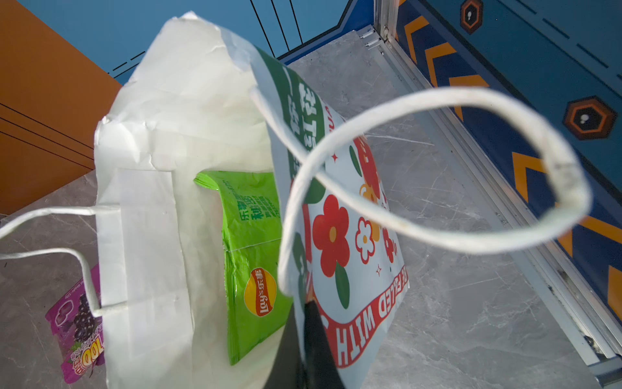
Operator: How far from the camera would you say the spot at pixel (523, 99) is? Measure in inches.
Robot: 11.4 in
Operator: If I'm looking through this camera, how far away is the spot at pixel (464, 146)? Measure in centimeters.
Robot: 39.9 cm
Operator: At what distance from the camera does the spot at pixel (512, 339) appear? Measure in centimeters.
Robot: 26.7 cm
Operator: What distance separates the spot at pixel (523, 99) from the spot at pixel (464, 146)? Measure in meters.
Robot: 0.115 m
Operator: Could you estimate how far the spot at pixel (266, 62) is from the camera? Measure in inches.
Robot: 3.7 in
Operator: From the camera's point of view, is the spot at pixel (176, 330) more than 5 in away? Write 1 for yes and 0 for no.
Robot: 1
